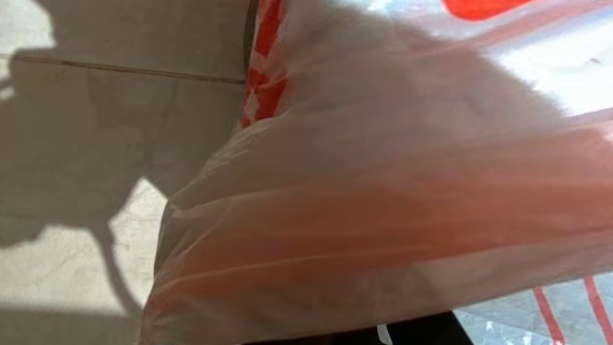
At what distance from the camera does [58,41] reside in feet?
1.11

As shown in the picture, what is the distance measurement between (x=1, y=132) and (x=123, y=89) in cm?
7.8

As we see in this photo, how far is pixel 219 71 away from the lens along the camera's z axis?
1.196 feet

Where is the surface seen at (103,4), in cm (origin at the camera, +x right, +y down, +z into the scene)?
(-11.8, -9.7, 33.8)

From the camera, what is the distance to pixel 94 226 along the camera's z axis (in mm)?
372

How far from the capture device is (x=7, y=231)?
1.182 feet

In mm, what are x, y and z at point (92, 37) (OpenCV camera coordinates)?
(-126, -79, 341)

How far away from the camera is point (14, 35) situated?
33.0 centimetres

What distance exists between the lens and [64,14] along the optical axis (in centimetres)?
33.4

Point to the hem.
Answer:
(376, 220)

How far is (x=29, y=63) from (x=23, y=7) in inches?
1.23

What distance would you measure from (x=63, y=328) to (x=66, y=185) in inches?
4.05

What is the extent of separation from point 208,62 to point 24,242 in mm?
165

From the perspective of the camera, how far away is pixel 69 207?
0.36m

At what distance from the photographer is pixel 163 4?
34.6cm
